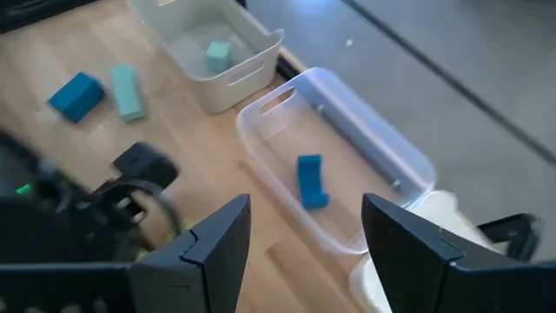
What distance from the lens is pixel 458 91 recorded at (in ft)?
5.418

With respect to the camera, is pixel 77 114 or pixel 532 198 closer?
pixel 77 114

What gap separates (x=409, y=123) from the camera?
151.6 cm

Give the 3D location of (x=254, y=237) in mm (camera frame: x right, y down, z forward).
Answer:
(-34, 96, 335)

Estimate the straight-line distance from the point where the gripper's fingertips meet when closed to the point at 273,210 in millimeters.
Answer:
247

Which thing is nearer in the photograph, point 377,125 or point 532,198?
point 377,125

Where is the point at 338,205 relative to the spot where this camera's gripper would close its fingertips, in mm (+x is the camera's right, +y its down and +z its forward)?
(62, 44, 256)

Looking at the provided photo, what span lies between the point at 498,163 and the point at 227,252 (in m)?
1.778

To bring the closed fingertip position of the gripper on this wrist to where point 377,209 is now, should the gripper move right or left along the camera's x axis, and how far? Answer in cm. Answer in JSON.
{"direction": "right", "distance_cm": 2.0}

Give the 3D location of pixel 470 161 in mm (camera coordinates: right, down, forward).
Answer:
(966, 20, 1438)

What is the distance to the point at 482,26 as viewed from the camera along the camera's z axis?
1.931 meters

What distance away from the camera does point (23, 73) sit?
0.412 m

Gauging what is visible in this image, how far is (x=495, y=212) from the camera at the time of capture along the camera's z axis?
1318 mm

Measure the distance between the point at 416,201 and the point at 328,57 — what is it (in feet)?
5.128

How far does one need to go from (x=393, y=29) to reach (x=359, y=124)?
5.909 ft

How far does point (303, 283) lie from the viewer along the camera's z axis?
32.1 centimetres

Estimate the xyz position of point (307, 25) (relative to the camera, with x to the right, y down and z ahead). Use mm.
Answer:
(163, -852, 1814)

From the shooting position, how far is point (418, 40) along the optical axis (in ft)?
5.991

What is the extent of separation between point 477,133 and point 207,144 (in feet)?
5.356

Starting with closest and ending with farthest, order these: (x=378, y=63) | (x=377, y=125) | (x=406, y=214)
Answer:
(x=406, y=214), (x=377, y=125), (x=378, y=63)

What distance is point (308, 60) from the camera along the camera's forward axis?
5.504 feet

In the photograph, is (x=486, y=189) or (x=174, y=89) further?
(x=486, y=189)

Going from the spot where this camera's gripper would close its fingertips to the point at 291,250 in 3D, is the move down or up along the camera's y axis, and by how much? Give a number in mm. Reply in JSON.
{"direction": "down", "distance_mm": 92}

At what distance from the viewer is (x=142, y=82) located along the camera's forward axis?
422 millimetres

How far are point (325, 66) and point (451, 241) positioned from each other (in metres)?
1.704

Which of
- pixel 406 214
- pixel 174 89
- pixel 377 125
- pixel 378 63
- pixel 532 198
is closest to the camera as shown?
pixel 406 214

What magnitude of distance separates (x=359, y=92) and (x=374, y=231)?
62.92 inches
